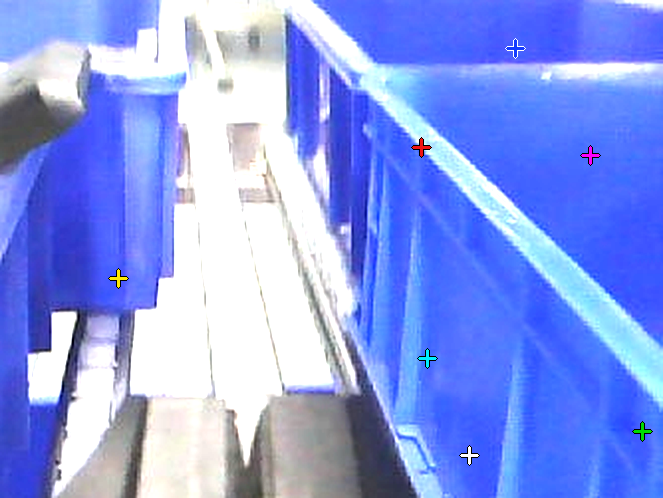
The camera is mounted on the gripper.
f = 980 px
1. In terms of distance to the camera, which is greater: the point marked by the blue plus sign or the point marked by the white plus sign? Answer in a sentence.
In this photo, of the point marked by the blue plus sign and the point marked by the white plus sign, the more distant one is the point marked by the blue plus sign.
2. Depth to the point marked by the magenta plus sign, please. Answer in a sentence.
The image puts the point marked by the magenta plus sign at a depth of 25.2 in.
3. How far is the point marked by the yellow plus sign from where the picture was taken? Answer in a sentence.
From the viewpoint of this photo, the point marked by the yellow plus sign is 24.3 in away.
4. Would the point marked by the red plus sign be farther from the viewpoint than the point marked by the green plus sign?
Yes
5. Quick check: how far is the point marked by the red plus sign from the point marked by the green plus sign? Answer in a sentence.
A string stretched from the point marked by the red plus sign to the point marked by the green plus sign would measure 8.3 in.
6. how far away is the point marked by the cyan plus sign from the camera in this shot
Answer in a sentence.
Relative to the camera, the point marked by the cyan plus sign sits at a depth of 18.8 in.
